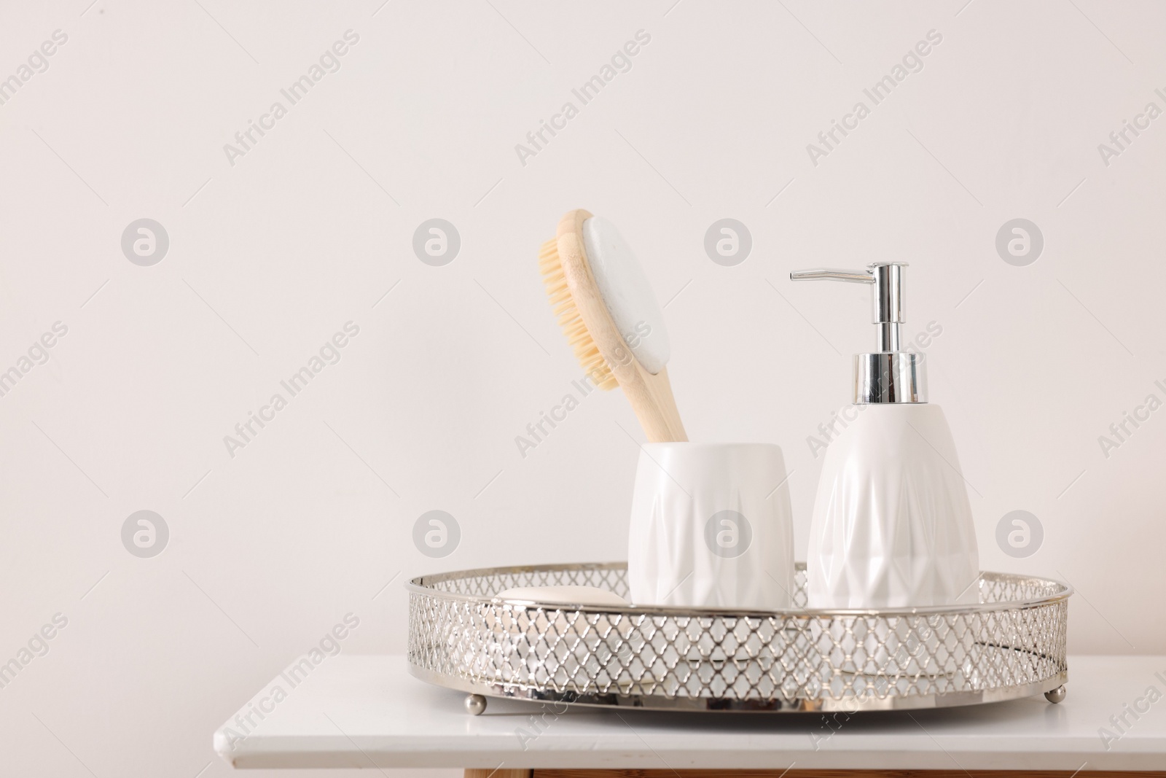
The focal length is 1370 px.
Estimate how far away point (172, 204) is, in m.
0.881
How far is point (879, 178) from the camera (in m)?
0.878
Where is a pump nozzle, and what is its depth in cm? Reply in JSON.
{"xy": [889, 319], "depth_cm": 71.5}
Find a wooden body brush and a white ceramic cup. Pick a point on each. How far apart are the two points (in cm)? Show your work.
Wooden body brush: at (611, 319), depth ≈ 69.9 cm
White ceramic cup: at (711, 527), depth ≈ 69.1 cm
Gap across the image ≈ 11.7 cm
Depth gap = 69.9 − 69.1 = 0.8 cm
Straight-line distance = √(gap across the image² + depth gap²) = √(11.7² + 0.8²) = 11.7 cm
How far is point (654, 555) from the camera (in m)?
0.700
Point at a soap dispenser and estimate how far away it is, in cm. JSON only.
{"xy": [890, 480], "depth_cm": 67.9}
